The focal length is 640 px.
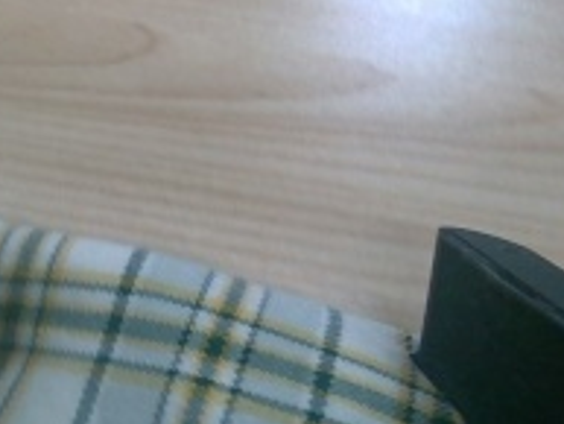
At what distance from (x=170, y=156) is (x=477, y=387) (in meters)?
0.07

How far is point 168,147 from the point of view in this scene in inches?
4.90

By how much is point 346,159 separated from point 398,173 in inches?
0.40

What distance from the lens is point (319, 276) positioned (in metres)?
0.11

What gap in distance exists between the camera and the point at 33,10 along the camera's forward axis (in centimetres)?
14.0

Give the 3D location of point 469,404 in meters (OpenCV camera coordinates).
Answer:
(0.022, 0.024, 0.084)

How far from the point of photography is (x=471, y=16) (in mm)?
155

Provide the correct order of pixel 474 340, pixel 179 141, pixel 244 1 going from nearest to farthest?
pixel 474 340 → pixel 179 141 → pixel 244 1

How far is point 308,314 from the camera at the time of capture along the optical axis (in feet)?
0.34

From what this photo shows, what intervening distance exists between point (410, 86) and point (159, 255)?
6.7cm

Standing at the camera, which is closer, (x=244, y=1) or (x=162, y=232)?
(x=162, y=232)

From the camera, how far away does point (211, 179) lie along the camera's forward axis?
122 millimetres

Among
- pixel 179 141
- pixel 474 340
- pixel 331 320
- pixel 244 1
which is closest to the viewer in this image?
pixel 474 340

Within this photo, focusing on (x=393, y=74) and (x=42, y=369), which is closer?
(x=42, y=369)

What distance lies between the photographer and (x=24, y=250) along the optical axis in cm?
9.5

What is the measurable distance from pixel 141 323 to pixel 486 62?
3.74 inches

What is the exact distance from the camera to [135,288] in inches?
3.92

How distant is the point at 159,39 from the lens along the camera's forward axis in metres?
0.14

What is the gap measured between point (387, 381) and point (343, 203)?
4.2cm

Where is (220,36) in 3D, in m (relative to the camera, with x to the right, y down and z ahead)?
(-0.014, -0.039, 0.142)

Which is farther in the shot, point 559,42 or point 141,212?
point 559,42

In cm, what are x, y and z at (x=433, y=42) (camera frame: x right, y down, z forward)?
(3.2, -3.7, 14.9)

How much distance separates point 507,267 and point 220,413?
0.143ft
